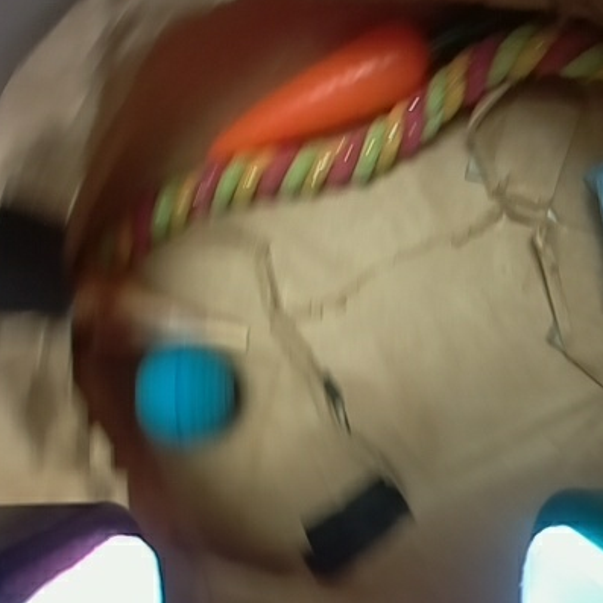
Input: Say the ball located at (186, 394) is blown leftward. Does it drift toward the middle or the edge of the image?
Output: The edge
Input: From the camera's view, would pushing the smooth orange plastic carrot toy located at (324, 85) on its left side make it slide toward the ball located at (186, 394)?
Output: No
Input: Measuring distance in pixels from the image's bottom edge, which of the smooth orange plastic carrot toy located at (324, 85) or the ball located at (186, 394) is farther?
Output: The smooth orange plastic carrot toy
